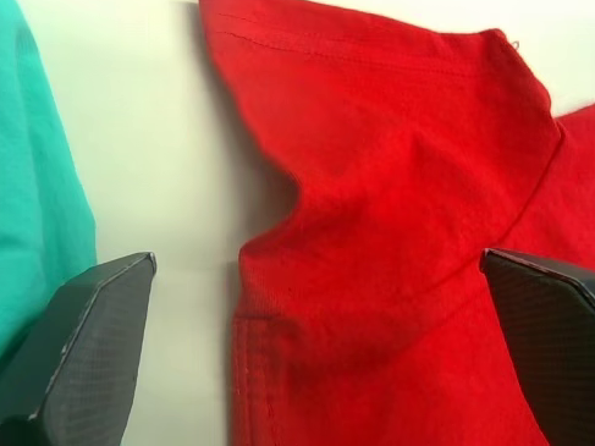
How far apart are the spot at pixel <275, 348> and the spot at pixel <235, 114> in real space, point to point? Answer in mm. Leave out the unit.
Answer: 71
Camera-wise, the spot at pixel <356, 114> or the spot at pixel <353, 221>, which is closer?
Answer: spot at pixel <353, 221>
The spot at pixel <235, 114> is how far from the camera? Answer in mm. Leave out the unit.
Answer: 139
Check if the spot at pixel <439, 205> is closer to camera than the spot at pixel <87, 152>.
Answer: Nope.
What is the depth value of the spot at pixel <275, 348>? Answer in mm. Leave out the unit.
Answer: 100
